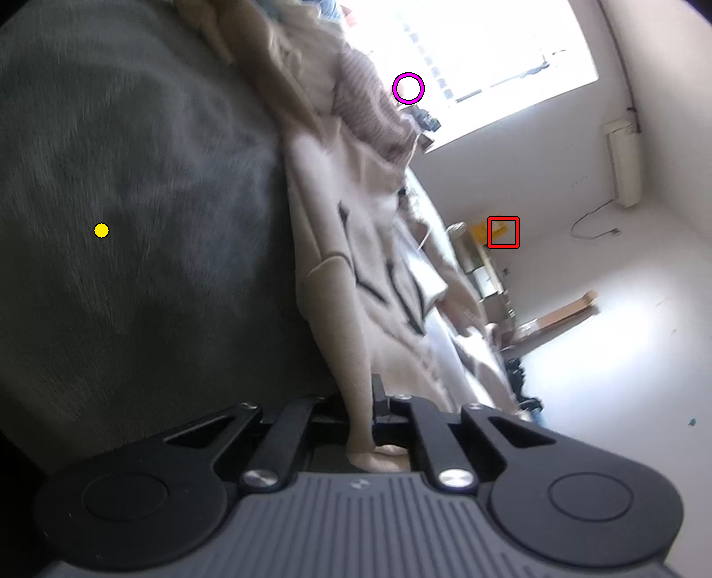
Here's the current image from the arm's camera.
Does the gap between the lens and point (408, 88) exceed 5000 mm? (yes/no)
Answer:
no
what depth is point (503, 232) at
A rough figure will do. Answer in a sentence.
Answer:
In this image, the depth of point (503, 232) is roughly 2397 mm.
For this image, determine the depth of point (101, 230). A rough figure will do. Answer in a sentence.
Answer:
Point (101, 230) is at a depth of 103 mm.
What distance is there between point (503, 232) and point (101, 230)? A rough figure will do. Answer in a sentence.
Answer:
The estimated distance from point (101, 230) to point (503, 232) is 2666 mm.
